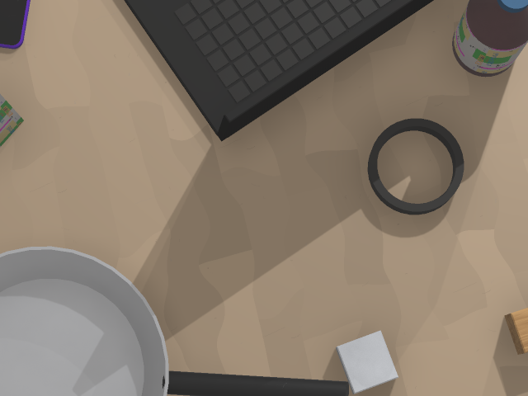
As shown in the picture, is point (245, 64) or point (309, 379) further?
point (245, 64)

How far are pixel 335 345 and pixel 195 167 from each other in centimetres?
22.1

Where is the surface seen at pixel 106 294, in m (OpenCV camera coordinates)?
(-0.151, 0.093, 1.360)

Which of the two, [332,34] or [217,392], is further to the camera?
[332,34]

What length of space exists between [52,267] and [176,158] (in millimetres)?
161

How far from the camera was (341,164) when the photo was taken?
138.6 centimetres

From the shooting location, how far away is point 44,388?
1.353 m

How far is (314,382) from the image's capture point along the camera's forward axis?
1290mm

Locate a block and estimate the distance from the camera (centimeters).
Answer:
(366,362), 133.1 centimeters

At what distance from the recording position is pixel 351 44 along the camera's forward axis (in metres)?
1.241

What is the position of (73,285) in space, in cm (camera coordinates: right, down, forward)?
(-18.4, 8.4, 136.7)

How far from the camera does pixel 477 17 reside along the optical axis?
126.9 cm

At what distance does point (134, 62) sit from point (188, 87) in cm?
6.3

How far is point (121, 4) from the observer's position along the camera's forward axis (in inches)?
55.56

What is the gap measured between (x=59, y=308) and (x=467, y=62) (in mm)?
462

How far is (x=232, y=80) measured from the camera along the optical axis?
1386mm

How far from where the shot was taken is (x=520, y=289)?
1.367m
